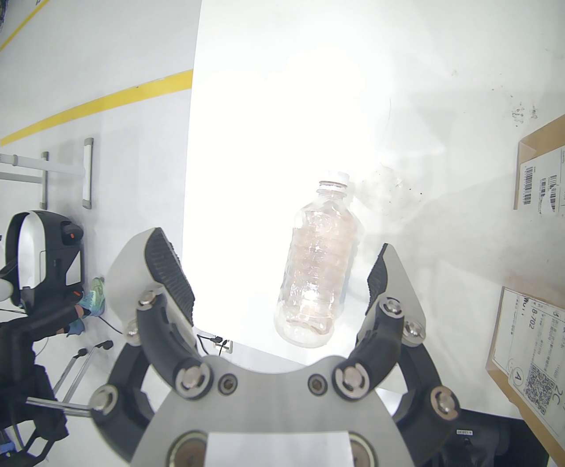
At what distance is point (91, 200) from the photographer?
1.372 metres

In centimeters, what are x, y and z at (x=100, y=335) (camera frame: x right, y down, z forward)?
(-122.6, 70.0, 140.8)

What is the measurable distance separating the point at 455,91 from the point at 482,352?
0.899 feet

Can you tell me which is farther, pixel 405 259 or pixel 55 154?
pixel 55 154

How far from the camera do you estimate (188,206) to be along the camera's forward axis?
1.089 feet

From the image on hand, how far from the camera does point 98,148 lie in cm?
133.5

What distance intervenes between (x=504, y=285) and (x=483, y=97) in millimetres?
190

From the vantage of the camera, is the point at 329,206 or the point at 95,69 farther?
the point at 95,69

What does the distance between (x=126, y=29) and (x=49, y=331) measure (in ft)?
6.213

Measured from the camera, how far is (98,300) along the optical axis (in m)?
1.313

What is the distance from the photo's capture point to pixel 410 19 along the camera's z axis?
21.0cm

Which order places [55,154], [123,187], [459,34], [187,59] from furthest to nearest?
[55,154]
[123,187]
[187,59]
[459,34]

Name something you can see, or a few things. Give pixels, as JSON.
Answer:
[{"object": "clear empty plastic bottle", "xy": [318, 266]}]

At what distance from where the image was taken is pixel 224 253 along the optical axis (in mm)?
312

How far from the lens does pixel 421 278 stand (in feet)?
0.734

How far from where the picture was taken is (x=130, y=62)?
4.013ft

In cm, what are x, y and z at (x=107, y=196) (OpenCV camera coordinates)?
(-108.0, -25.3, 131.3)

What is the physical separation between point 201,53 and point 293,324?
0.406 metres
